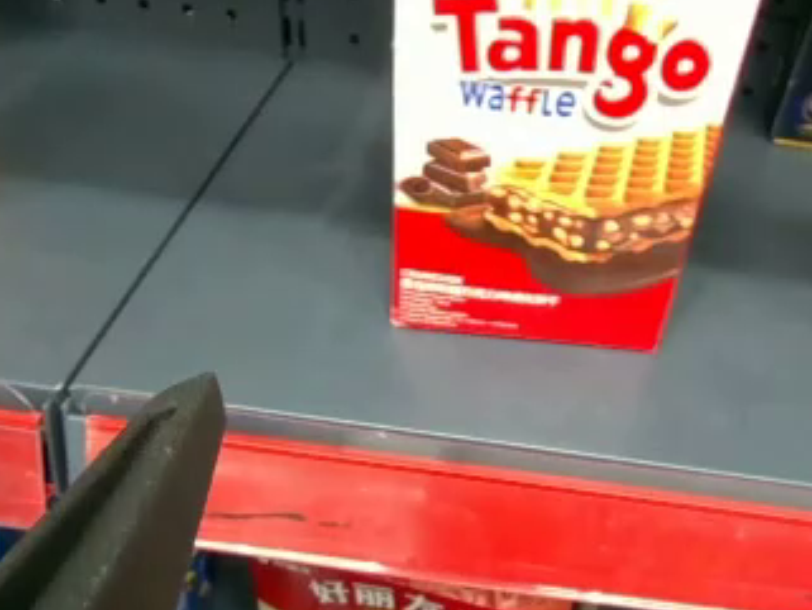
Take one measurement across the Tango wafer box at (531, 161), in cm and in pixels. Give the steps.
Actual span ≈ 9.7 cm
Endpoints: (394, 160), (715, 163)
Span in the image = √((715 − 394)² + (163 − 160)²) = 321 px
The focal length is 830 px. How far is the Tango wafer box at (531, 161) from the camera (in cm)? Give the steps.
Depth = focal length × actual span ÷ span in the image = 830 × 9.7 ÷ 321 = 25.1 cm
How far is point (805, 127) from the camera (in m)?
0.432
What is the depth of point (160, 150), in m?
0.373
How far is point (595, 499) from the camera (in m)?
0.252
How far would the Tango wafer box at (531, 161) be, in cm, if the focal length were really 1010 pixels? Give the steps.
Depth = focal length × actual span ÷ span in the image = 1010 × 9.7 ÷ 321 = 30.5 cm
